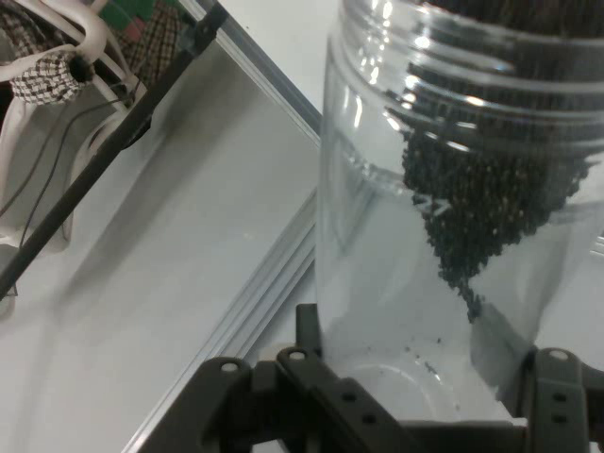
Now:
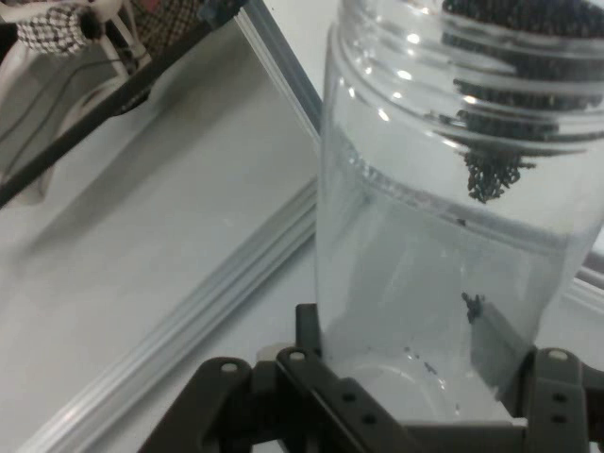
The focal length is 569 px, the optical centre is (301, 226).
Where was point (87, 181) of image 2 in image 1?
[107, 219]
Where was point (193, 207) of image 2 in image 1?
[212, 226]
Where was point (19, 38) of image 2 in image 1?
[15, 94]
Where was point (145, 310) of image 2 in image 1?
[184, 336]
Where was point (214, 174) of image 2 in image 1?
[226, 190]
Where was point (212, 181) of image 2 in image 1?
[226, 198]
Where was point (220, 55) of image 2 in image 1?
[212, 70]
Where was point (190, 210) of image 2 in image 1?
[209, 230]
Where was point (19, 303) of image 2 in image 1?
[64, 349]
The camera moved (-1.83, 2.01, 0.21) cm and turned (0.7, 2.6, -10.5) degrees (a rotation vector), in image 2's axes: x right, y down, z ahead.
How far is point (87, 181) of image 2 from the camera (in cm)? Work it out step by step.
Same point in image 1: (107, 219)
Lens distortion: small
With the camera's turn undone = (107, 219) rotated by (-0.7, -2.6, 10.5) degrees = (82, 188)
Disparity in y = 188 - 181 = 7 px, too small to triangulate
Depth ≈ 184.0 cm
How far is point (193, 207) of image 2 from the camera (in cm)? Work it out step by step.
Same point in image 1: (212, 226)
Lens distortion: small
With the camera's turn undone = (212, 226) rotated by (-0.7, -2.6, 10.5) degrees = (186, 214)
Disparity in x = 186 - 193 = -7 px, too small to triangulate
Depth ≈ 143.9 cm
